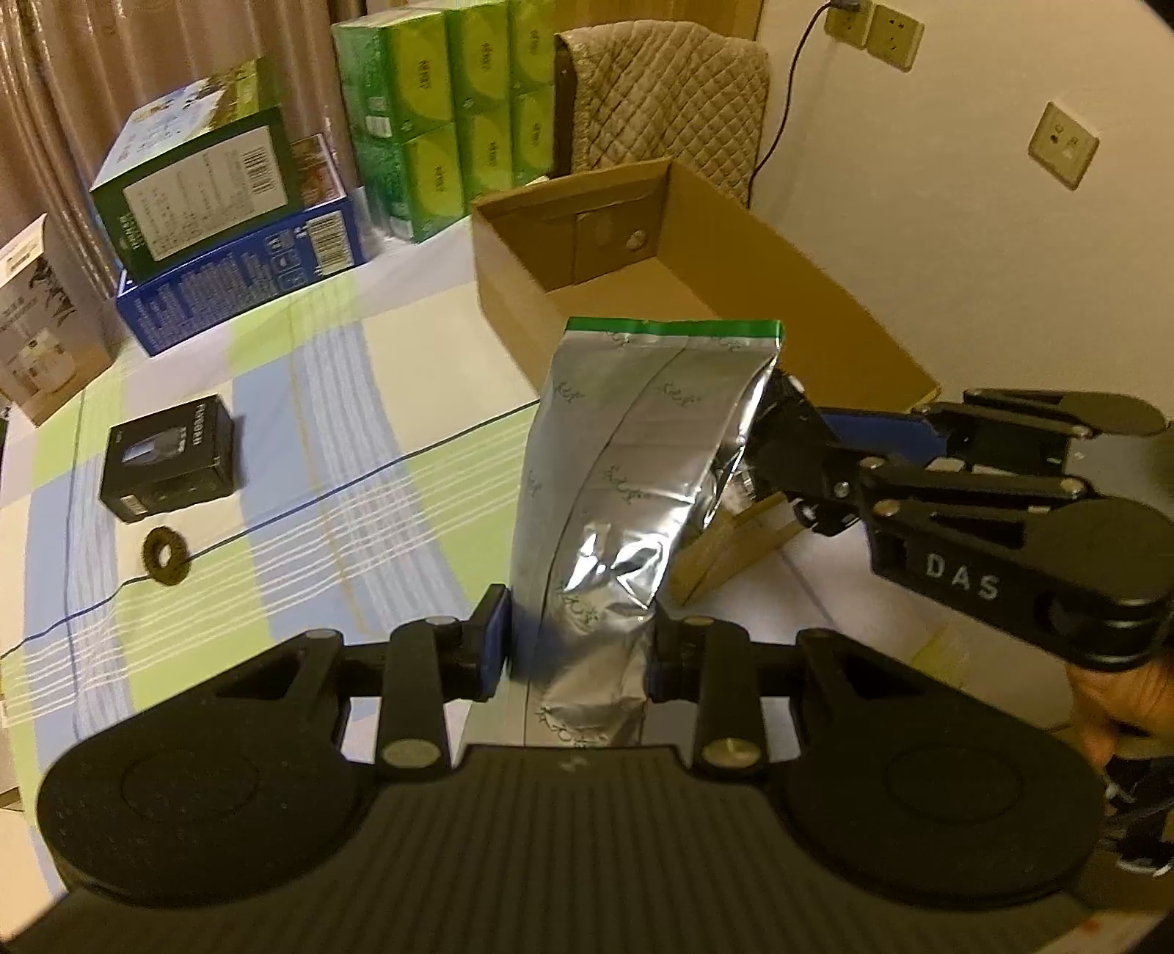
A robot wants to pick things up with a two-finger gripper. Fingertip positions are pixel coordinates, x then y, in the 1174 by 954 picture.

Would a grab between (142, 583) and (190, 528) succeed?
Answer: Yes

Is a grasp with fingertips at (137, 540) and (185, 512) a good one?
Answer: No

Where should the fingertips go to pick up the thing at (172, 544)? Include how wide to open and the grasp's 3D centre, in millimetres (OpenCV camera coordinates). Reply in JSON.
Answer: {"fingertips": [[136, 565], [196, 545]], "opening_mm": 67, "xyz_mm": [-338, 74, 358]}

